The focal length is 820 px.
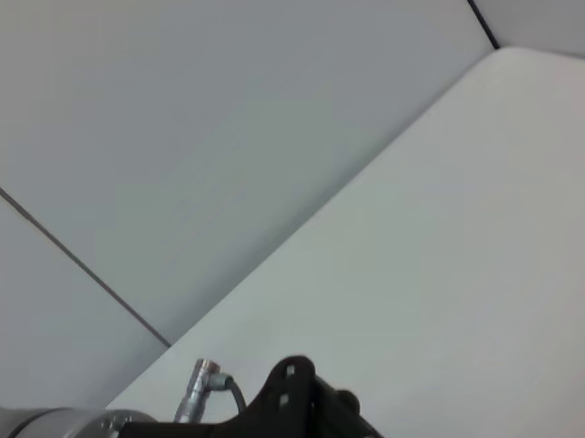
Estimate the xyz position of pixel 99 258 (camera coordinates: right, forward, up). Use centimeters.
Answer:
(-16.8, 70.6, -3.5)

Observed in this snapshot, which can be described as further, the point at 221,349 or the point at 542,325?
the point at 221,349

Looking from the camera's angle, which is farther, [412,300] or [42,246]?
[42,246]

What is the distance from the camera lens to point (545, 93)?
670 millimetres

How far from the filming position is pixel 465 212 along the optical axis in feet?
2.032

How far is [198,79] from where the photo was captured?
687 millimetres

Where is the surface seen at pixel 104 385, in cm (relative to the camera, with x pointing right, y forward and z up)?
(-17.2, 74.4, -15.4)

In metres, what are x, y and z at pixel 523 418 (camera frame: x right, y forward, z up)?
(0.127, 0.457, -0.110)

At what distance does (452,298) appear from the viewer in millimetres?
559

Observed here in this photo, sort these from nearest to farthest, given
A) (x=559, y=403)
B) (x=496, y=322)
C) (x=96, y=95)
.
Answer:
1. (x=559, y=403)
2. (x=496, y=322)
3. (x=96, y=95)

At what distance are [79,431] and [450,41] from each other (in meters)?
0.571

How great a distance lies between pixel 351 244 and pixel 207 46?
20.2 cm

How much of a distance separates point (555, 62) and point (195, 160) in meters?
0.309

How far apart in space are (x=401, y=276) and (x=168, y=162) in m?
0.228

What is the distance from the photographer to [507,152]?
0.642 m

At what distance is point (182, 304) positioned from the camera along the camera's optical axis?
0.750 m

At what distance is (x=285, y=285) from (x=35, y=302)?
214 millimetres

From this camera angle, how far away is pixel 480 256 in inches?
22.60

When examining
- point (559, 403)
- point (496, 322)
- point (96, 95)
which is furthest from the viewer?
point (96, 95)

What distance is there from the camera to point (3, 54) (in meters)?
0.621

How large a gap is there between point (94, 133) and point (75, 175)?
0.126 ft

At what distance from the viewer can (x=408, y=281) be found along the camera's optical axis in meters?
0.598

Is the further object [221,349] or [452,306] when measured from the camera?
[221,349]
